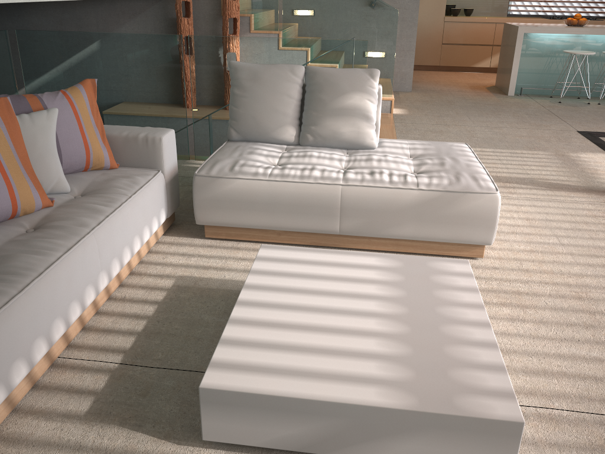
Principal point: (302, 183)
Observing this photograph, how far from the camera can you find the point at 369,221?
2.70 meters

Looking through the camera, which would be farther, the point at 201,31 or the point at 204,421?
the point at 201,31

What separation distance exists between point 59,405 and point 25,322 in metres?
0.32

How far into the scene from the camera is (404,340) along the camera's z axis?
1.71 meters

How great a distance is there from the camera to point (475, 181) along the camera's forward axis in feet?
8.81

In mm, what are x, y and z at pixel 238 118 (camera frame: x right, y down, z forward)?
(-398, -404, 3269)

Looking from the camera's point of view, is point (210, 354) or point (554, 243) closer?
point (210, 354)

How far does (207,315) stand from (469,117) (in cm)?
440

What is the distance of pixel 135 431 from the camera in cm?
165

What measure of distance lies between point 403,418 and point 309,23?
4.97 metres

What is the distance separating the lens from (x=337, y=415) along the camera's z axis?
1466mm

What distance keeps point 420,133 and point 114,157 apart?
10.4ft

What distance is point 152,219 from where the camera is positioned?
266 centimetres

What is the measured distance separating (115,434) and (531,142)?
4.40m

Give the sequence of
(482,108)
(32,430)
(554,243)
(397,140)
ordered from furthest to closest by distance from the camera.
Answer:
(482,108)
(397,140)
(554,243)
(32,430)

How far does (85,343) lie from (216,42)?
2478mm

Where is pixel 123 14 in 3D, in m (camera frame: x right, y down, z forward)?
(-2.03, -1.91, 5.92)

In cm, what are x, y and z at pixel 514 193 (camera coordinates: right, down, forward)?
(148, 7, 365)

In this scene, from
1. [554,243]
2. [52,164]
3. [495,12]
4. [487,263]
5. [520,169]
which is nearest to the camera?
[52,164]

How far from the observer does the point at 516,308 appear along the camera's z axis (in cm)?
233

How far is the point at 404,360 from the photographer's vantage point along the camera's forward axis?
1.62 meters

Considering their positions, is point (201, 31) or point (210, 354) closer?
point (210, 354)

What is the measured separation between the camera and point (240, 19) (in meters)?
5.78
